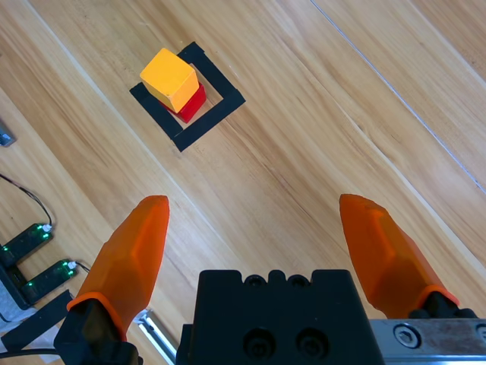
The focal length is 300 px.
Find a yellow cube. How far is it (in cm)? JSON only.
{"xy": [169, 79], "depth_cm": 28.5}
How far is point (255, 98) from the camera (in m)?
0.370
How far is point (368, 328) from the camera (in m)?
0.068
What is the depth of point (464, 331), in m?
0.076
